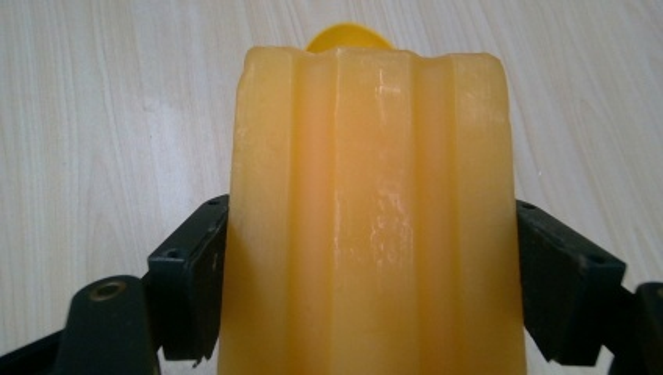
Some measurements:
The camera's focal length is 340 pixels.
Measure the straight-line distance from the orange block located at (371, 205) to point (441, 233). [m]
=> around 0.018 meters
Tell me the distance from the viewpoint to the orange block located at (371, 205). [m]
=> around 0.078 meters
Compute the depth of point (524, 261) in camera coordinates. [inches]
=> around 3.1 inches
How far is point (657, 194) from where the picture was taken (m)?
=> around 0.247 meters
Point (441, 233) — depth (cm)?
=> around 7.8 centimeters
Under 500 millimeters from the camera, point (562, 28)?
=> yes
